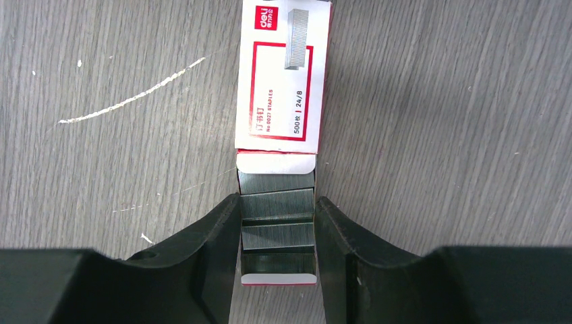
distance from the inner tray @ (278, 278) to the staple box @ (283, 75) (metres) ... 0.098
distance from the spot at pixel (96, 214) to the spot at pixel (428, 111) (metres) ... 0.179
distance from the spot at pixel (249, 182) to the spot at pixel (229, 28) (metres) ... 0.075
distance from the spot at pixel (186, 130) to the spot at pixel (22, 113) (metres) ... 0.083
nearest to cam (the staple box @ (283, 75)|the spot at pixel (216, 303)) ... spot at pixel (216, 303)
